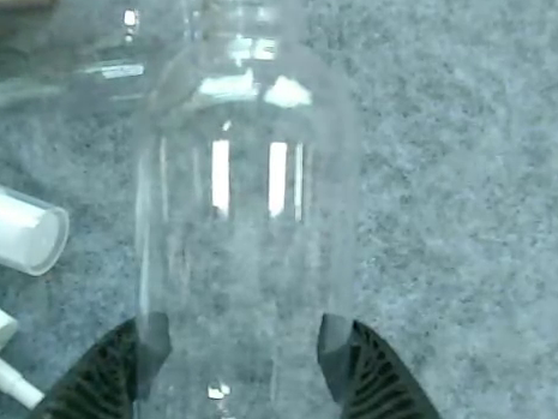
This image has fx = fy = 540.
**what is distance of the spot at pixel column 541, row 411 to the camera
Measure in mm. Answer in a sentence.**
The spot at pixel column 541, row 411 sits 141 mm from the camera.

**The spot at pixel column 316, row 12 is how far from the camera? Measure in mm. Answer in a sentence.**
In this image, the depth of the spot at pixel column 316, row 12 is roughly 167 mm.

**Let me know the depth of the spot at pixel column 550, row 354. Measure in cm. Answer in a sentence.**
The distance between the lens and the spot at pixel column 550, row 354 is 14 cm.

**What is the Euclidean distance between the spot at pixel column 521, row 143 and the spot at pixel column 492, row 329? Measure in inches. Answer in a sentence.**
The real-world distance between the spot at pixel column 521, row 143 and the spot at pixel column 492, row 329 is approximately 2 in.

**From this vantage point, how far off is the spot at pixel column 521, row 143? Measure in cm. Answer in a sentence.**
The spot at pixel column 521, row 143 has a depth from the camera of 16 cm.

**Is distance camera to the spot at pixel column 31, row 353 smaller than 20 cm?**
yes

